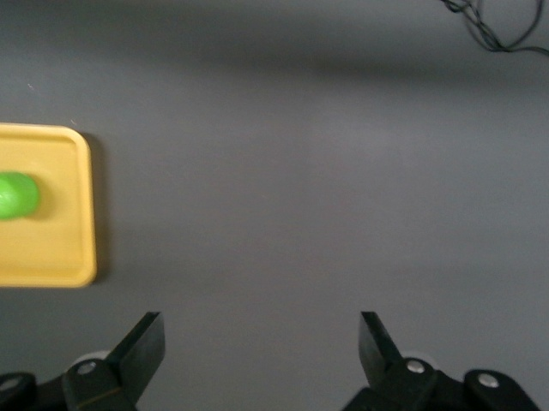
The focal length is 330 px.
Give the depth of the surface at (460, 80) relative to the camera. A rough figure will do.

The camera is 573 mm from the surface at (460, 80).

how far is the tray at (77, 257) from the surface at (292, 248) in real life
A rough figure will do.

approx 380 mm

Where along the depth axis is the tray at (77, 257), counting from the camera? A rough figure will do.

Somewhere near 577 mm.

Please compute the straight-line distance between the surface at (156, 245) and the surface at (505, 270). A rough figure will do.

Looks like 670 mm.

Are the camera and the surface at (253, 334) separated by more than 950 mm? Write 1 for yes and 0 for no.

0

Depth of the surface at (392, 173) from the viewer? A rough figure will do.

595 mm.

